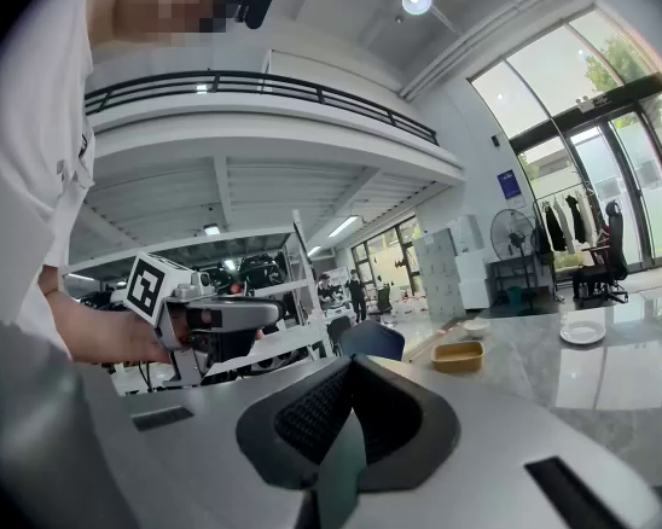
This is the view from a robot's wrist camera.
Question: Which has the larger distance to the camera, the point at (401, 134) or the point at (245, 224)?
Answer: the point at (245, 224)

Question: Where along the depth axis is the point at (372, 153), counting from the camera?
Answer: 1.83 m

Question: how far apart the point at (401, 134) and the point at (245, 224)
Answer: 3.09 m

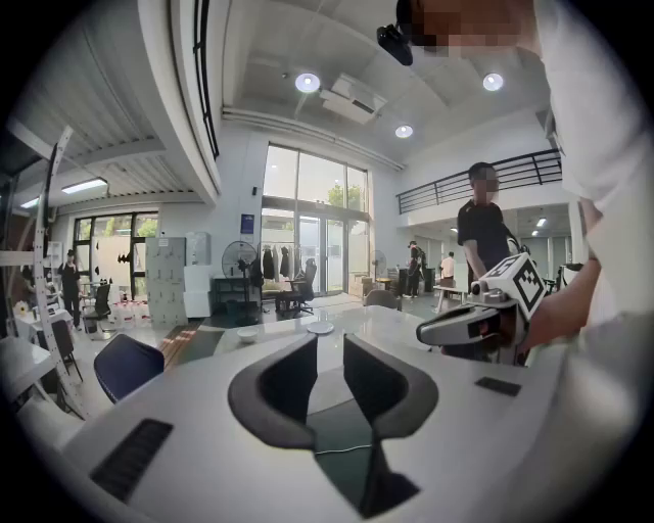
Question: Which has the larger distance to the camera, the point at (315, 207) or the point at (385, 231)?
Answer: the point at (385, 231)

Question: Where along the depth axis is the point at (269, 228), counting from the camera?
Answer: 3.71 m

Question: how far apart the point at (269, 228) and the point at (218, 137)
Answer: 2.79 m

